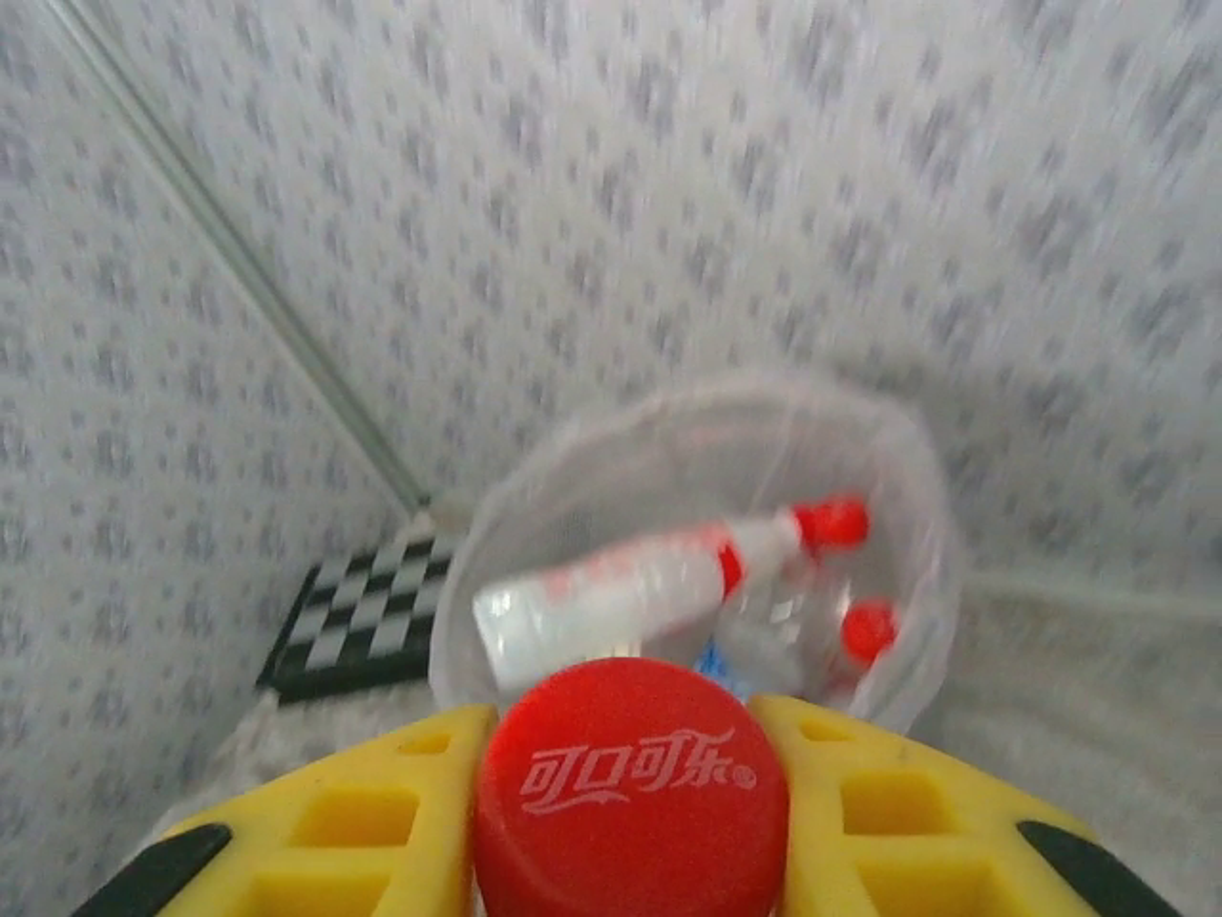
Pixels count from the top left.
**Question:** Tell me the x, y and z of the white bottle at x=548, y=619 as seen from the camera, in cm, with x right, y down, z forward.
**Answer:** (-3.3, 8.3, 38.4)

